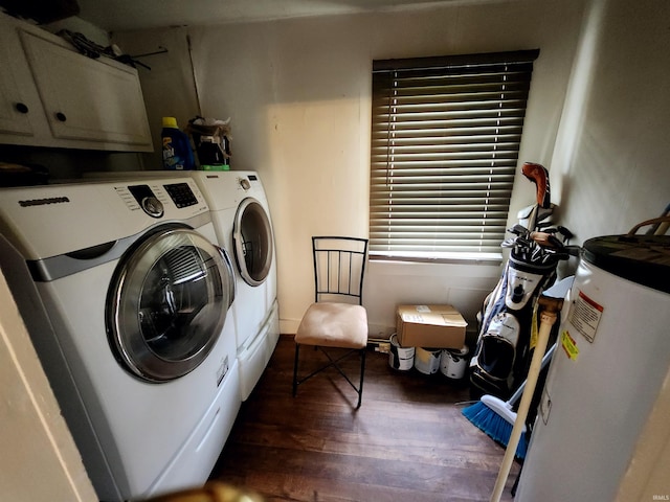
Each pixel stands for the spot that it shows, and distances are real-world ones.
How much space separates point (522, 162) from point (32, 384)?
6.59 feet

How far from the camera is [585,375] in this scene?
0.57 m

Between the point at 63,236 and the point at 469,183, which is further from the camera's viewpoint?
the point at 469,183

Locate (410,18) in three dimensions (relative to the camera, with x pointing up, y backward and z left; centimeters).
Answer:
(127, -138, -42)

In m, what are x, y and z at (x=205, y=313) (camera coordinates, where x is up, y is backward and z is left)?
(-0.25, -1.00, 0.52)

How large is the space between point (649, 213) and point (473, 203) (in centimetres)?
77

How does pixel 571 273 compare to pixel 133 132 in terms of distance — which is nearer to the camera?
pixel 571 273

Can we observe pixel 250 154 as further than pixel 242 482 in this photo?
Yes

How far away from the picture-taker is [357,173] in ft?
5.37

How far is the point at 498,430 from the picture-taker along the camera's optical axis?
125 centimetres

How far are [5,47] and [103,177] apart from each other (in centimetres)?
51

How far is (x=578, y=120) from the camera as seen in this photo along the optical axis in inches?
49.3

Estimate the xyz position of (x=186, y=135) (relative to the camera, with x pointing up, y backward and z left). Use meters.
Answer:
(0.65, -1.41, 0.83)

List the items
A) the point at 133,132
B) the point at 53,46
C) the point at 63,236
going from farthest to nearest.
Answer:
the point at 133,132, the point at 53,46, the point at 63,236

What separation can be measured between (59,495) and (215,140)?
58.3 inches

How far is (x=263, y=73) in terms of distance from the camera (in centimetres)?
154

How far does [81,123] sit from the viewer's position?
3.92 feet

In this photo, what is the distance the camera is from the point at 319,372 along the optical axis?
1.65 meters

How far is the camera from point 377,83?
4.81 feet

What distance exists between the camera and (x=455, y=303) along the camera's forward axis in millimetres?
1751

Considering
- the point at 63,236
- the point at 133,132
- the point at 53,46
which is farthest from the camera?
the point at 133,132

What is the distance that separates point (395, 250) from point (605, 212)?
102cm

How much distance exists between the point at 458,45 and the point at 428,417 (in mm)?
2030
